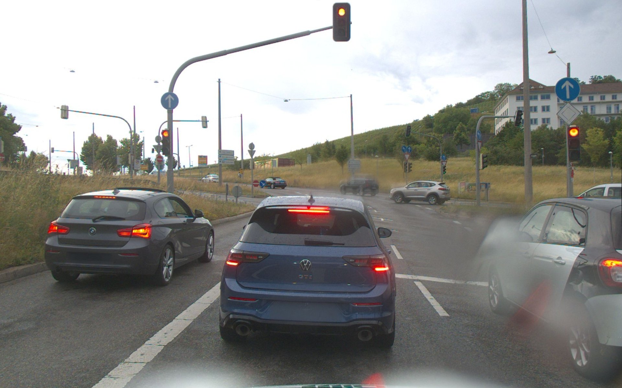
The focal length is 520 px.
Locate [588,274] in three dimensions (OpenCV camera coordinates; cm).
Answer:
(234, 69, 451)

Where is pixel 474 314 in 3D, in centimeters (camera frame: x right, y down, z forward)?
(205, 154, 679)

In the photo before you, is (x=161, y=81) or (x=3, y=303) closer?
(x=3, y=303)

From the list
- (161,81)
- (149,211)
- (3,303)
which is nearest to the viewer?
(3,303)

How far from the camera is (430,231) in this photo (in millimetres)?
20142

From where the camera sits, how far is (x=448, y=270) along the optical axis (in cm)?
1081

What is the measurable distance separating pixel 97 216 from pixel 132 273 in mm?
944

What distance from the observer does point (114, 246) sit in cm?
749

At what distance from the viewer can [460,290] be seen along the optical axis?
8534 millimetres

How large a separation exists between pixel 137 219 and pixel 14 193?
5.49 metres

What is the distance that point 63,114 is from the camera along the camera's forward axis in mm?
40028

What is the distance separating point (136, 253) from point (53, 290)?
131 cm

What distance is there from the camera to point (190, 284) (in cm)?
839

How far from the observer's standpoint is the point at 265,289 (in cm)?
467

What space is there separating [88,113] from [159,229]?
120 feet

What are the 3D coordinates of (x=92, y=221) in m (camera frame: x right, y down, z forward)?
(-3.21, 0.42, 7.52)

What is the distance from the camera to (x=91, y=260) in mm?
7432

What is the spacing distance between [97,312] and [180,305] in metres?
1.00

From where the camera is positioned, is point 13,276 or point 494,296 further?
point 13,276

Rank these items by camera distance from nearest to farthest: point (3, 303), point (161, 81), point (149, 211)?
point (3, 303) < point (149, 211) < point (161, 81)

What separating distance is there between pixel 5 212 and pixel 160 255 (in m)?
3.50

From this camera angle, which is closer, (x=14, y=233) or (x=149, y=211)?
(x=149, y=211)

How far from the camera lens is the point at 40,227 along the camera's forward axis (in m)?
10.0
